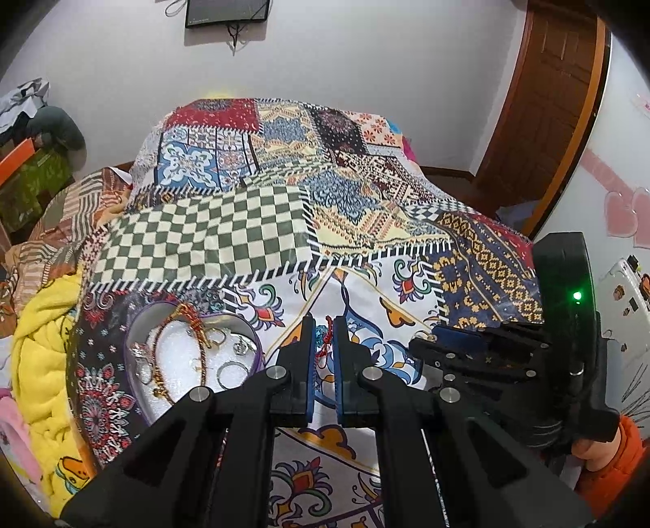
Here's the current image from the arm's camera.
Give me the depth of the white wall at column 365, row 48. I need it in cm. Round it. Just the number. 101
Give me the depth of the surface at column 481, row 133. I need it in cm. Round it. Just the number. 168
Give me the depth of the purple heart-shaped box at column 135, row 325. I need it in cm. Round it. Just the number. 14
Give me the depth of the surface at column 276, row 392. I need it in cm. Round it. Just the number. 7
